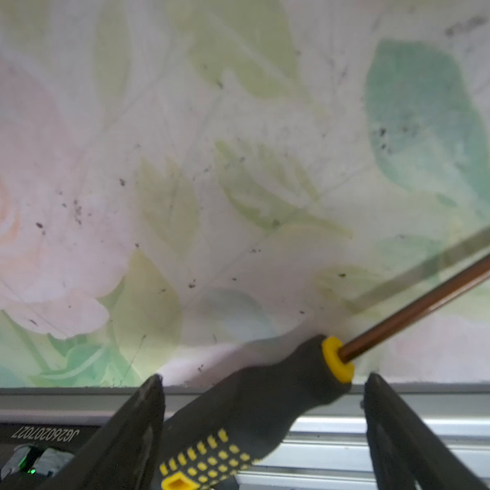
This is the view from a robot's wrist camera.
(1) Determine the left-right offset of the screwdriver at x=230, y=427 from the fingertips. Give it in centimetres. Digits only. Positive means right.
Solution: -1.2
